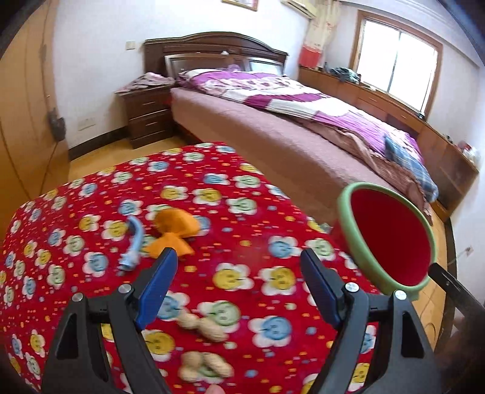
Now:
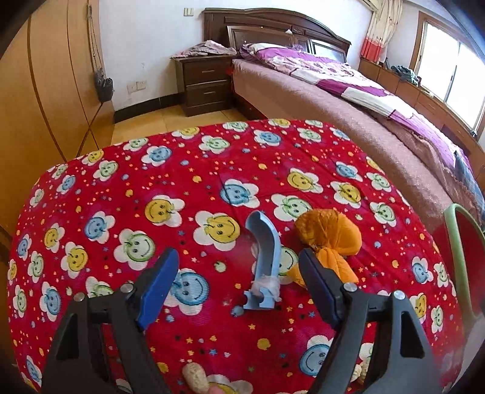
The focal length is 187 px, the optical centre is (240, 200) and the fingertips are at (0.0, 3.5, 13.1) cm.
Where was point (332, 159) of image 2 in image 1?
[205, 172]
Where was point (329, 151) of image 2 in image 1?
[206, 166]
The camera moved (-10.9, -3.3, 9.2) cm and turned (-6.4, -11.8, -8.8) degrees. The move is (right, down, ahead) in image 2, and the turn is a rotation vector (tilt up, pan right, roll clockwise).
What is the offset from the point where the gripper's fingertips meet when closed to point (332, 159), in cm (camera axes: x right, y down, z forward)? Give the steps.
Match in image 1: (205, 172)
Lens distortion: too large to triangulate
Depth by eye: about 22.4 cm
Right of the camera: about 12.4 cm
Down from the camera: about -5.5 cm
Offset = (right, down, depth) - fingertips = (12.4, -5.5, 22.4) - (0.0, 3.5, 13.1) = (12.4, -9.0, 9.3) cm
Would the fingertips close on that exact spot? no
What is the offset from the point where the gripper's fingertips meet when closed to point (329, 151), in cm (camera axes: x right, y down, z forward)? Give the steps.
Match in image 1: (206, 166)
Lens distortion: too large to triangulate
Depth by eye: about 23.8 cm
Right of the camera: about 12.7 cm
Down from the camera: about -7.0 cm
Offset = (right, down, depth) - fingertips = (12.7, -7.0, 23.8) - (0.0, 3.5, 13.1) = (12.7, -10.5, 10.7) cm
Would the fingertips close on that exact spot? no
